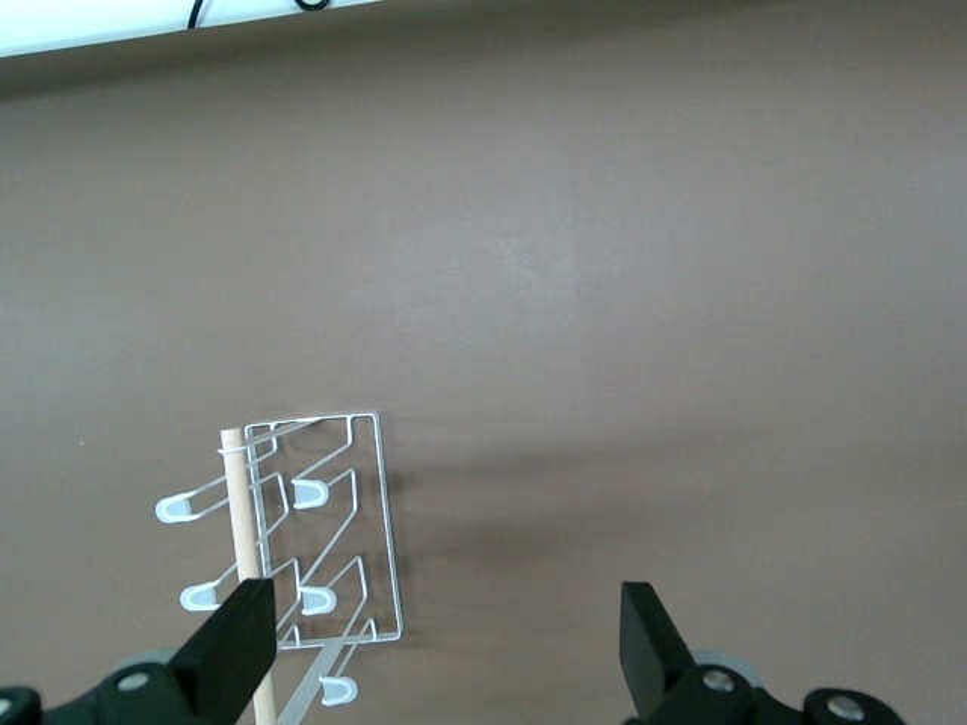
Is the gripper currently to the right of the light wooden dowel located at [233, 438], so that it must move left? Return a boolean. True
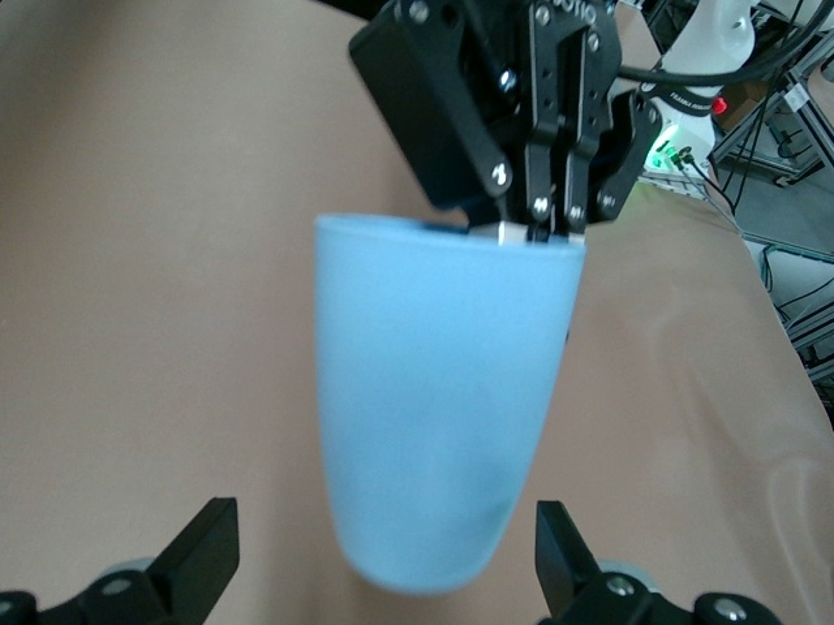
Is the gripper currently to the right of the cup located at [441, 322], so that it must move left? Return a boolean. False
